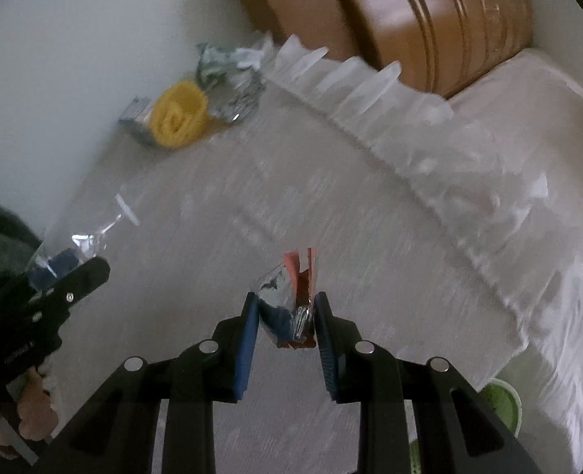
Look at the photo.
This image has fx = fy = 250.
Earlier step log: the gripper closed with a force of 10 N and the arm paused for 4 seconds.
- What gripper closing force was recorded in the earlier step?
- The recorded gripper closing force was 10 N.
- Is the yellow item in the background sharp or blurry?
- Blurry
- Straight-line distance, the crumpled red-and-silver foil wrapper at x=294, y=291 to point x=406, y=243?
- 9.4 cm
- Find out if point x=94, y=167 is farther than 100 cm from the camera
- no
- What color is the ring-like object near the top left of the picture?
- Yellow
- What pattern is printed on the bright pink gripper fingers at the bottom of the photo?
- The gripper fingers are black, not bright pink, and no printed pattern is visible on them.
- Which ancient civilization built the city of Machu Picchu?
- The Inca
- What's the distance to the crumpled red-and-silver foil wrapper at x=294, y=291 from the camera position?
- 10.8 cm
